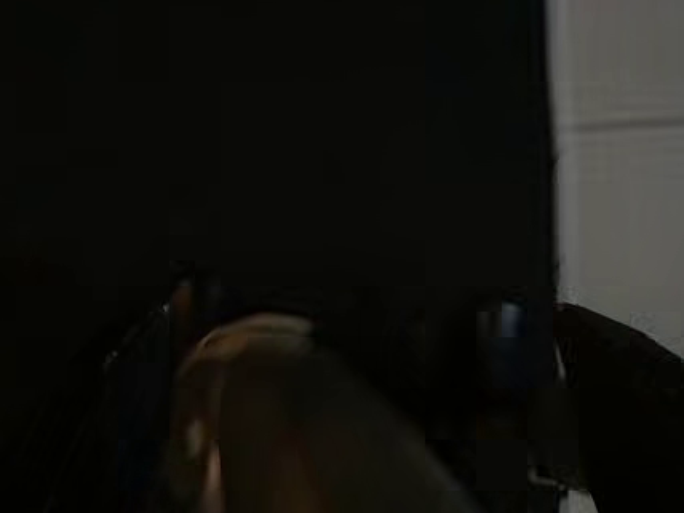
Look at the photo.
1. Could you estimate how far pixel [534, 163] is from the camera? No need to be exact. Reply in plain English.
In camera coordinates, pixel [534, 163] has a depth of 65 cm.
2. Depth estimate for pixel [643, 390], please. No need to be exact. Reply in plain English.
The distance from the camera to pixel [643, 390] is 8 cm.
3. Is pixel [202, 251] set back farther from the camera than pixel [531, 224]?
No
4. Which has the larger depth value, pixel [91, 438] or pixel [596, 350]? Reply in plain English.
Between pixel [91, 438] and pixel [596, 350], the more distant from the lens is pixel [596, 350].
